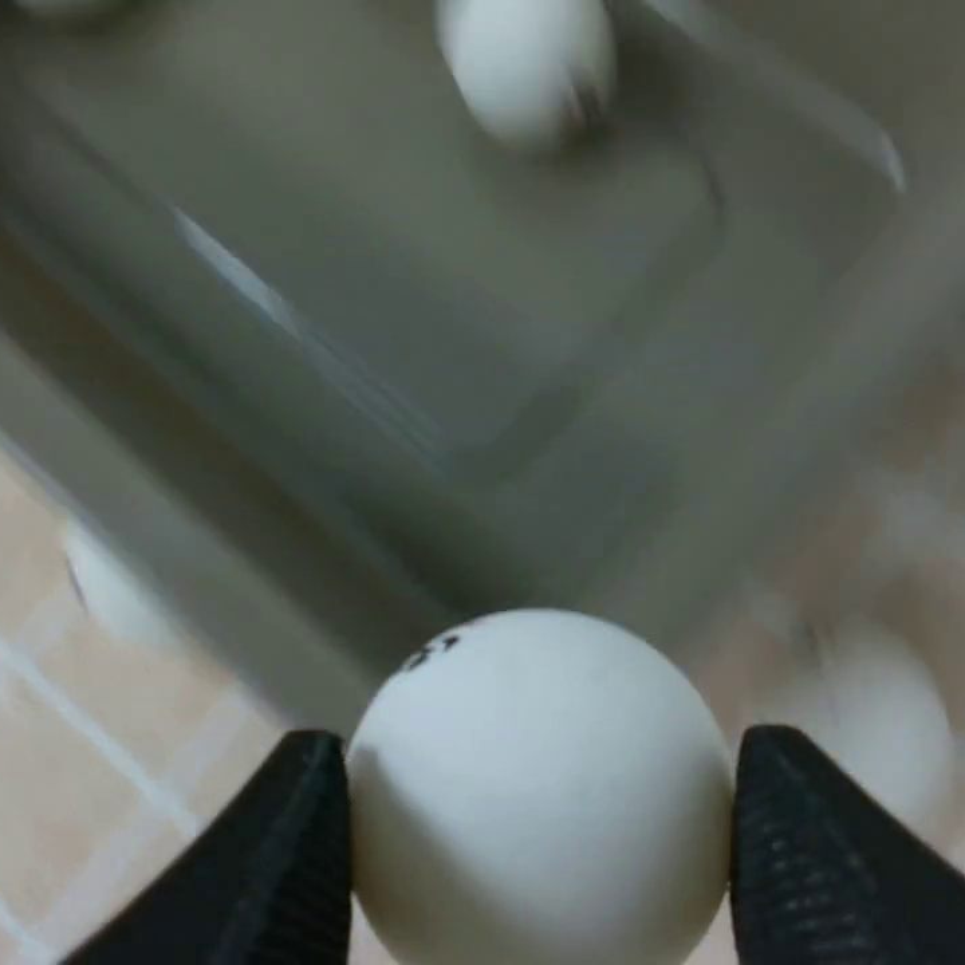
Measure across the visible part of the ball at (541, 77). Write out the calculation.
Real span ≈ 4.1 cm
Edges: (452, 77), (615, 77)
Span in pixels = 615 - 452 = 163 px
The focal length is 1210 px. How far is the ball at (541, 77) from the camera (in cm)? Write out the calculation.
Distance from the camera = focal length × real span / span in pixels = 1210 × 4.1 / 163 = 30.4 cm
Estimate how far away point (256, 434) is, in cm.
29.0
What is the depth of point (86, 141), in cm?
31.5
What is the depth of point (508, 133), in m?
0.301
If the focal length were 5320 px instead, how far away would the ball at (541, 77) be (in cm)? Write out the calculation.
Distance from the camera = focal length × real span / span in pixels = 5320 × 4.1 / 163 = 133.8 cm
